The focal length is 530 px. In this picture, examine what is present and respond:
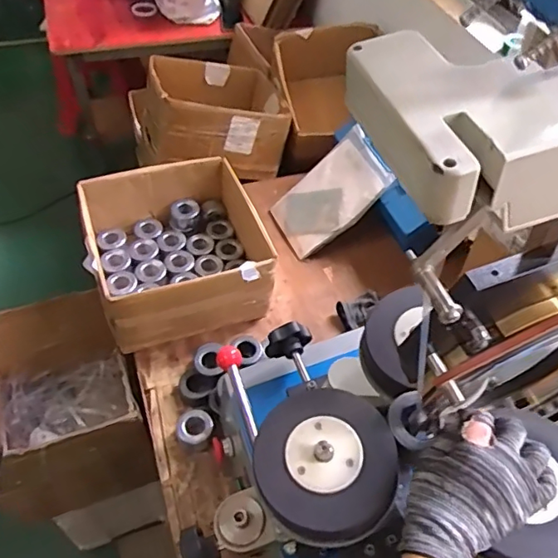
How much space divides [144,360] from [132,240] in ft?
0.916

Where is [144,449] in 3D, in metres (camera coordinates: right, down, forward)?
(-0.256, 0.326, 1.021)

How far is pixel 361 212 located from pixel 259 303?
1.016ft

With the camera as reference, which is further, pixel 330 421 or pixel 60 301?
pixel 60 301

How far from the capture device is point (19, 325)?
1086 millimetres

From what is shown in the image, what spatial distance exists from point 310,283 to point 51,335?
0.552 meters

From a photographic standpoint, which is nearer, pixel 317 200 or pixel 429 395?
pixel 429 395

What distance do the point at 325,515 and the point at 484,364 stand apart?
0.189 m

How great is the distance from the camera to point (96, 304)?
3.548ft

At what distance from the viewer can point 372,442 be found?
19.54 inches

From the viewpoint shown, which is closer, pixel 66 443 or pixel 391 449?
pixel 391 449

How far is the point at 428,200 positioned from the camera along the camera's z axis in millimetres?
239

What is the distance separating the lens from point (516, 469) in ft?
1.411

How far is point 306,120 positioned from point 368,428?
121.3cm

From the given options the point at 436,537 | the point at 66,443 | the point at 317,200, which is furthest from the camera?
the point at 317,200

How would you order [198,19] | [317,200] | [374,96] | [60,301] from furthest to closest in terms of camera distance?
[198,19], [317,200], [60,301], [374,96]

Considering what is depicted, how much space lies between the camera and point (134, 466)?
105.9 cm

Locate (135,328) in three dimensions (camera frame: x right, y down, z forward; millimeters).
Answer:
(-257, 89, 960)

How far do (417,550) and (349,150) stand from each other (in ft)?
3.093

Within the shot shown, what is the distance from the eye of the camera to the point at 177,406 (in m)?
0.960

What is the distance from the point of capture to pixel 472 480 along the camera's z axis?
1.386 feet

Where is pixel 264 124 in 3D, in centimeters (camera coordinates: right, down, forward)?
(-3.5, -37.5, 130.0)

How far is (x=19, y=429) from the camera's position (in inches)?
43.95
